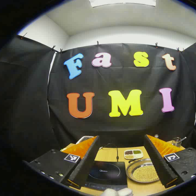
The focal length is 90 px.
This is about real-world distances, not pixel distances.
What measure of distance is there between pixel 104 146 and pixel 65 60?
1.211 metres

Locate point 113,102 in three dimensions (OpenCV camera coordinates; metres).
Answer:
(0.144, 0.053, 0.794)

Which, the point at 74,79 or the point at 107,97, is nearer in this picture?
the point at 107,97

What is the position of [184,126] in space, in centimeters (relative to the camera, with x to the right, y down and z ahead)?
(87.5, 35.3, 52.6)

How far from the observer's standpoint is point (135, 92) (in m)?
0.751

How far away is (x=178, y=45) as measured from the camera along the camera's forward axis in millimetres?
631

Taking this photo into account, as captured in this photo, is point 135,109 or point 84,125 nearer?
point 135,109

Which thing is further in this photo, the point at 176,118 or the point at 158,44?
the point at 158,44

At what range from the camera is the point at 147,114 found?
2.301 feet

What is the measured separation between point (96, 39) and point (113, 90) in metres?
0.997

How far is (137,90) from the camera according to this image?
748 mm

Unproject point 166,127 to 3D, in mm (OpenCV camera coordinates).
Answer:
(665, 349, 633)

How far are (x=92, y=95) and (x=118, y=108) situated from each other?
0.287 metres

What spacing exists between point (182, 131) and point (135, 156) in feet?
2.073

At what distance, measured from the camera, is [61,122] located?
2.908 ft

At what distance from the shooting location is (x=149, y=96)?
714mm

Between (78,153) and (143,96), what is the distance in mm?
790

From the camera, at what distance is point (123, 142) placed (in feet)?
2.406

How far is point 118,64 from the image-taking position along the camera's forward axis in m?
0.815

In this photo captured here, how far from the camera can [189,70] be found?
528 millimetres

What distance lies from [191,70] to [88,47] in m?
1.300
